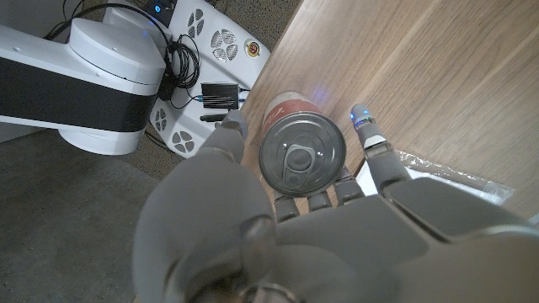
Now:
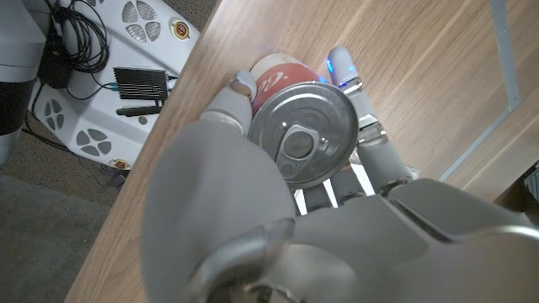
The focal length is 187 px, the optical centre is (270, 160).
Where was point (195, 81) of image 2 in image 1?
[264, 89]
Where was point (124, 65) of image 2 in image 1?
[208, 81]
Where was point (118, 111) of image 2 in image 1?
[201, 118]
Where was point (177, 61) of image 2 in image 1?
[247, 76]
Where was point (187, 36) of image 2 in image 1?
[257, 54]
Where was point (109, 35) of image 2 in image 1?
[200, 59]
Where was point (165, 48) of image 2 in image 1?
[239, 65]
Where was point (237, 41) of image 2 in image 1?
[299, 56]
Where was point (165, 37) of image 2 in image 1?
[240, 56]
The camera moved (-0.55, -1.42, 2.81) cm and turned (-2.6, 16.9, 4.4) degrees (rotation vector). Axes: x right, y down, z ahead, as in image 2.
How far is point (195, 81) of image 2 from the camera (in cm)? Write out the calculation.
Same point in image 1: (264, 89)
Lens distortion: small, but non-square pixels can throw off triangulation
Depth ~ 17.6 cm
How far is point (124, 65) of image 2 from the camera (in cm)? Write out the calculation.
Same point in image 1: (208, 81)
Lens distortion: small, but non-square pixels can throw off triangulation
Depth ~ 57.9 cm
